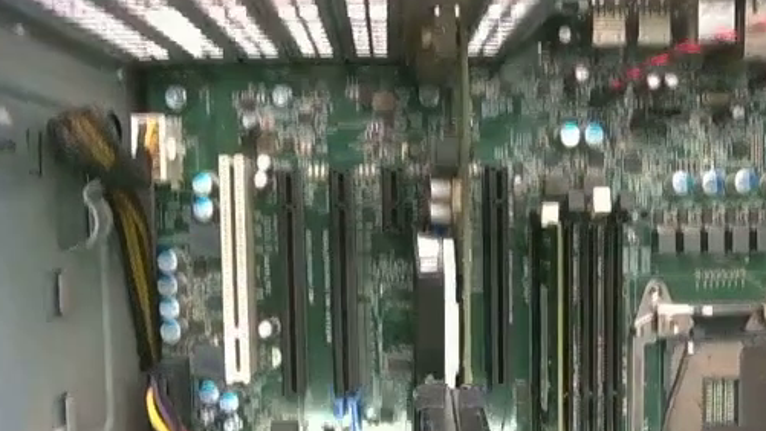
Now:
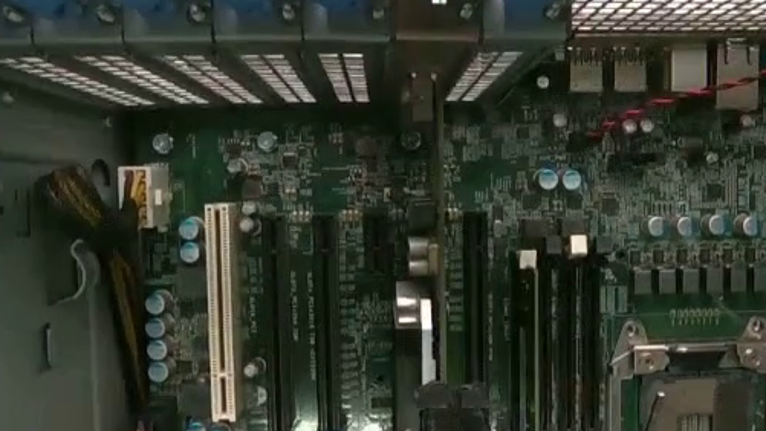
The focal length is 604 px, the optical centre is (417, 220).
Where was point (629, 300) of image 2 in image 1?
[652, 260]
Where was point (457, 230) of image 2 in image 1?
[477, 187]
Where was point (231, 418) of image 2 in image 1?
[245, 379]
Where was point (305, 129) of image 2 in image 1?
[321, 83]
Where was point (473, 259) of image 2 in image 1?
[493, 215]
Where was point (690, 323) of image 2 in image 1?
[715, 285]
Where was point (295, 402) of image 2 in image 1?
[311, 364]
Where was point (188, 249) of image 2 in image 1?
[202, 205]
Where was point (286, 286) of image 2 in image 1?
[301, 244]
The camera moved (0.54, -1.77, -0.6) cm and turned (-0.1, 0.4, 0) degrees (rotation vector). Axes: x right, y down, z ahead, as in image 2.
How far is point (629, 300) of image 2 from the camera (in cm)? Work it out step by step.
In image 1: (652, 260)
Lens distortion: small
Corrected for the turn = (652, 260) rotated by (0.1, -0.4, 0) degrees = (647, 259)
Parallax in y = 259 - 300 = -41 px
Pixels from centre = 259 - 220 = 39 px
Depth = (focal length × move down - pixels from centre × move ahead) / parallax = (604 × (-1.77) - 39 × (-0.6)) / (-41) = (-1069.08 - (-23.4)) / (-41) = -1045.68 / (-41) = 25.5 cm
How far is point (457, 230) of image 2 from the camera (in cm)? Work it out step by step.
In image 1: (477, 187)
Lens distortion: small
Corrected for the turn = (477, 187) rotated by (0.1, -0.4, 0) degrees = (473, 186)
Parallax in y = 186 - 230 = -44 px
Pixels from centre = 186 - 220 = -34 px
Depth = (focal length × move down - pixels from centre × move ahead) / parallax = (604 × (-1.77) - (-34) × (-0.6)) / (-44) = (-1069.08 - 20.4) / (-44) = -1089.48 / (-44) = 24.8 cm
